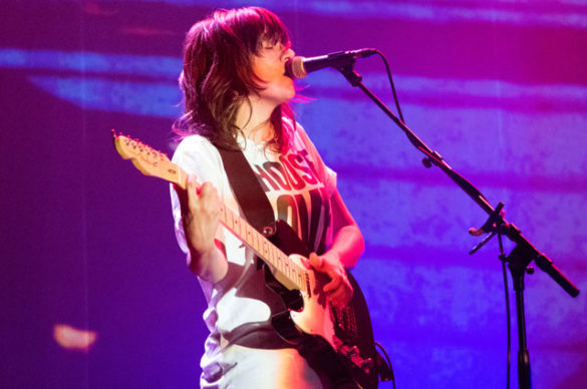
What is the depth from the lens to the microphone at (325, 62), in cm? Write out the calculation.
Edges: (285, 64), (376, 53)
Real size parallel to the image plane ~ 21.3 cm
Apparent size = sqrt((376 - 285)**2 + (64 - 53)**2) = 92 px
Focal length ~ 2300 px
Distance = focal length * real size / apparent size = 2300 * 21.3 / 92 = 532.5 cm
